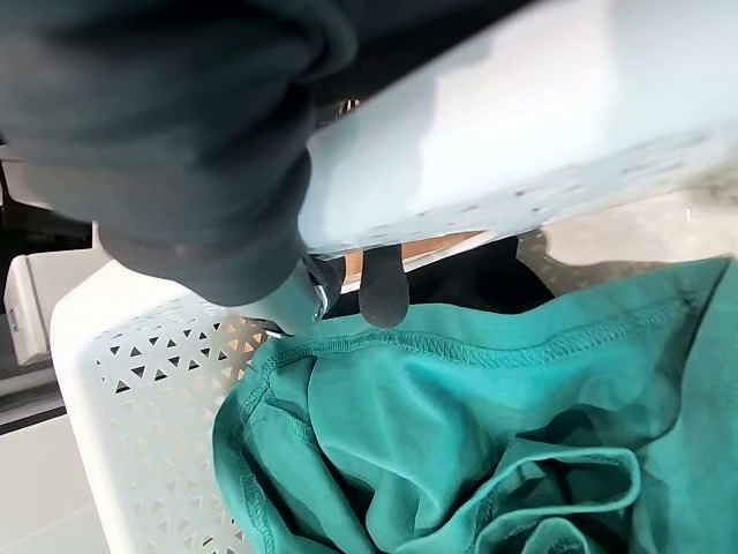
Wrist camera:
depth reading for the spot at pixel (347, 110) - 7.3 centimeters
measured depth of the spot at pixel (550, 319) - 15.4 centimeters
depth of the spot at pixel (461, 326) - 15.9 centimeters
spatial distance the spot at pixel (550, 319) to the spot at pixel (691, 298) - 5.4 centimeters
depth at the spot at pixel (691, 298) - 14.6 centimeters
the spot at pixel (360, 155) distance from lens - 6.8 centimeters
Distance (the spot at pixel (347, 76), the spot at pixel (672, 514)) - 17.9 centimeters
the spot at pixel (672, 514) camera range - 13.0 centimeters
